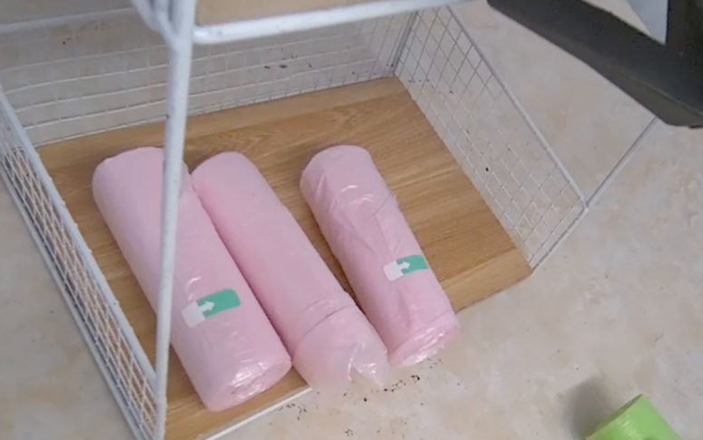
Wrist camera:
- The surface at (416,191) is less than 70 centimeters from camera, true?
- yep
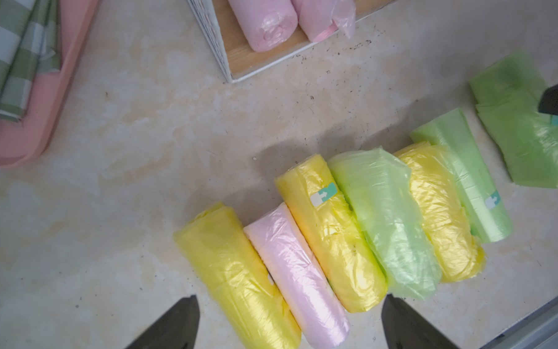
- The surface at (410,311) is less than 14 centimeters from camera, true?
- yep
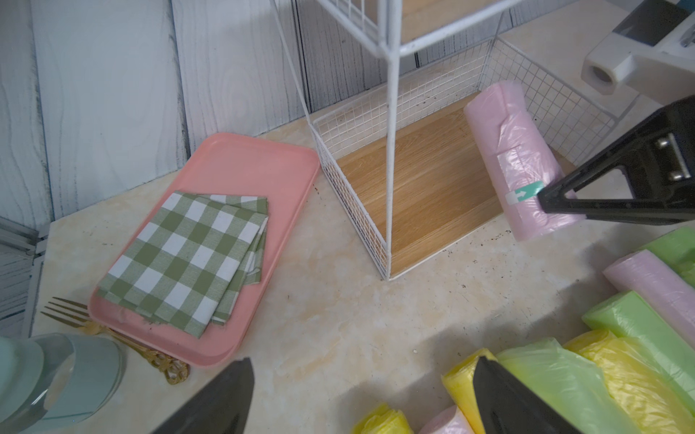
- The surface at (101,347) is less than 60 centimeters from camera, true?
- yep
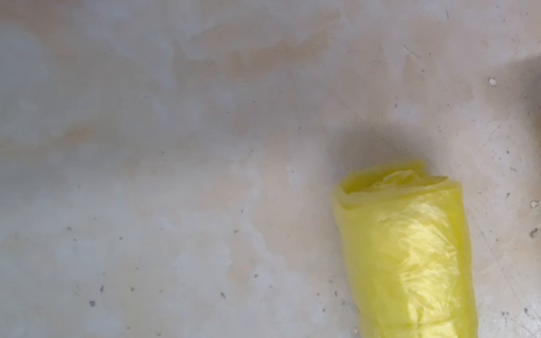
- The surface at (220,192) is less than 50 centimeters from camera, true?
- yep
